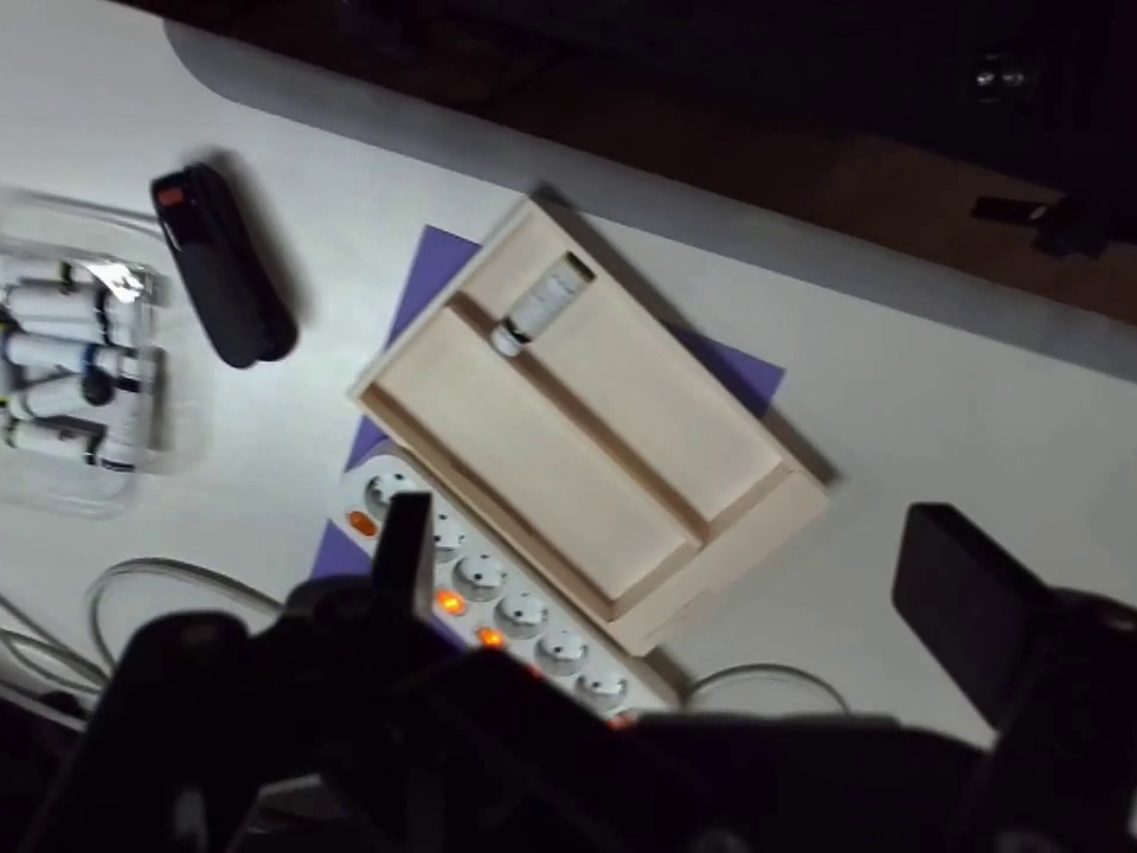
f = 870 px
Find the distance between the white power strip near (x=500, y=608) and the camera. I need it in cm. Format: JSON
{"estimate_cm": 65.3}
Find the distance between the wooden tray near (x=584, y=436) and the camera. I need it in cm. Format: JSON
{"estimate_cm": 60.1}
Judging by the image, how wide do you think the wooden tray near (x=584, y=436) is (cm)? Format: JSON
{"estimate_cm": 18.4}
